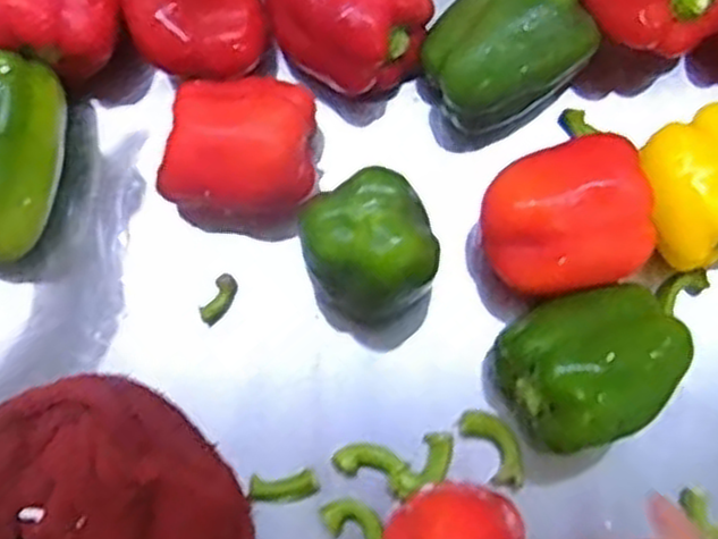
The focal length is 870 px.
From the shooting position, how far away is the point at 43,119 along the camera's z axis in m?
0.479

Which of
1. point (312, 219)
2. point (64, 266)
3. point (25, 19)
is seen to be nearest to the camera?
point (312, 219)

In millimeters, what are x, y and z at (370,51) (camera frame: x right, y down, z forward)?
(6, -120, 477)

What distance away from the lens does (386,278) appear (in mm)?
440

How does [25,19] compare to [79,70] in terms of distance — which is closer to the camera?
[25,19]

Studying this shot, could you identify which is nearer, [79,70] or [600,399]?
[600,399]

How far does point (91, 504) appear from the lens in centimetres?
44.8

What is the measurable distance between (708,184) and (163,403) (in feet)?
1.051

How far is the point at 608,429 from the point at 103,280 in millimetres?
296

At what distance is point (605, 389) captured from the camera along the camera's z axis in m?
0.430

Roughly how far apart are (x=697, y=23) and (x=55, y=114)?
0.361 m

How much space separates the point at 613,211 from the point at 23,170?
31.6 centimetres

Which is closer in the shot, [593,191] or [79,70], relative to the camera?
[593,191]

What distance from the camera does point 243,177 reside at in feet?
1.537

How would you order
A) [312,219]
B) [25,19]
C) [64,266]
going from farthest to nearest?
1. [64,266]
2. [25,19]
3. [312,219]

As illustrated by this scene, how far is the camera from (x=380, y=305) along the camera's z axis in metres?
0.466

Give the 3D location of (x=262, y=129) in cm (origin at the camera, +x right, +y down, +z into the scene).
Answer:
(-5.2, -7.5, 46.5)

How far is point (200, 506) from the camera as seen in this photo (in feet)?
1.542

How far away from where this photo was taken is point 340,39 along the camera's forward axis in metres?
0.477

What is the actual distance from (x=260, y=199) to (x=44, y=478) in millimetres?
182

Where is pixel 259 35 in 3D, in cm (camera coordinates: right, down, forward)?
(-5.7, -13.5, 49.8)

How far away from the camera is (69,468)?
17.70 inches

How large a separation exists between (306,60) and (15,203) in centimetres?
18.0
